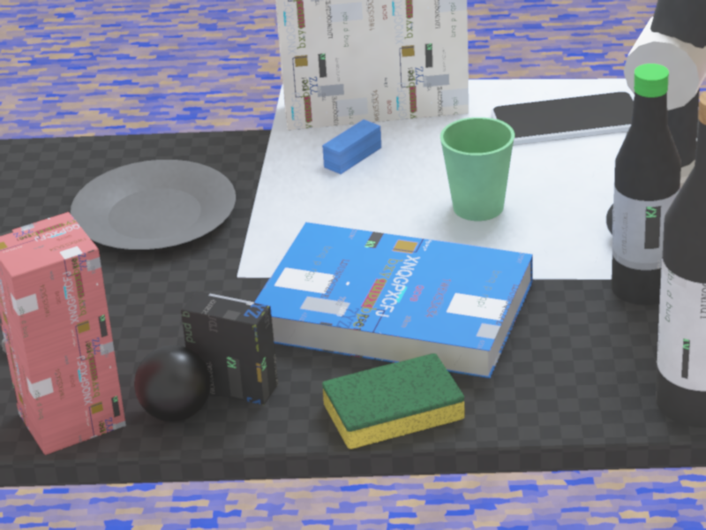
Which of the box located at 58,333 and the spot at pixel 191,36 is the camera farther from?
spot at pixel 191,36
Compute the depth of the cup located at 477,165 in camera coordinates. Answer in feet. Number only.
6.1
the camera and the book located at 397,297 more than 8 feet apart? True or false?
false
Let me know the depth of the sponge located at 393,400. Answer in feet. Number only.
5.4
